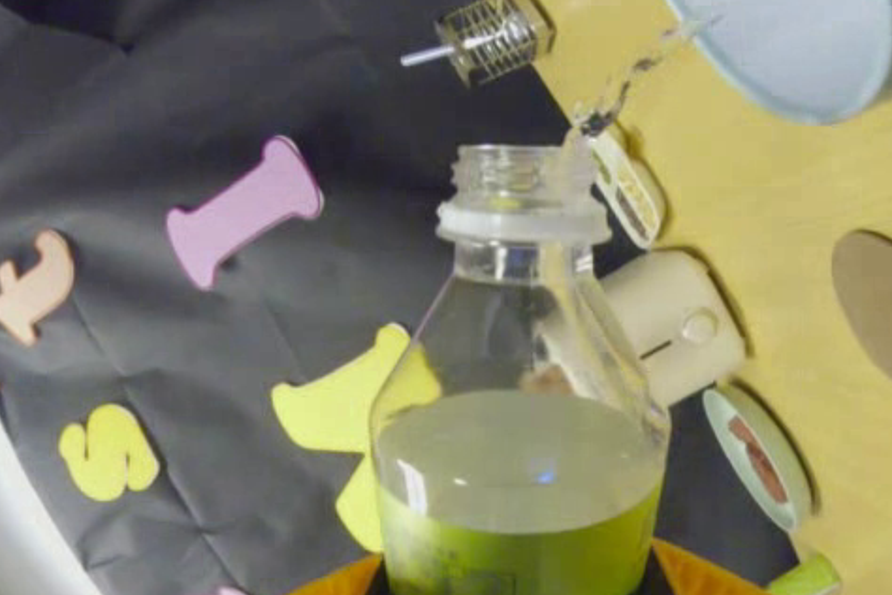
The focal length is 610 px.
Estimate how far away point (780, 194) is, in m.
0.334
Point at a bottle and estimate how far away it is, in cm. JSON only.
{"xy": [512, 420], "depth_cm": 10.4}
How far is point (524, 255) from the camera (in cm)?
10.9
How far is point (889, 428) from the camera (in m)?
0.335
